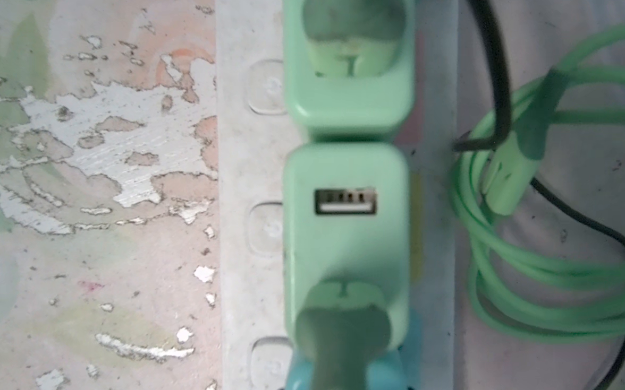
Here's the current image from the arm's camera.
- Ranking the surface at (57, 344) and the surface at (283, 359) by distance from the camera, which comes out farther? Reply in plain English.
- The surface at (57, 344), it's more distant.
- What distance is the surface at (47, 146) from the camera at (centimetres)? Reply in plain English.
- 15.5 centimeters, roughly.
- How far is the surface at (523, 319) from me, looking through this camera (centimetres)? Reply in plain English.
- 13.8 centimeters or so.
- Give me the range from the camera to the surface at (134, 173). [centimetres] Reply in plain English.
- I'd say 15.3 centimeters.
- What depth would a depth sensor at the camera report for the surface at (469, 323) (centimetres)? Reply in plain English.
- It's about 14.2 centimeters away.
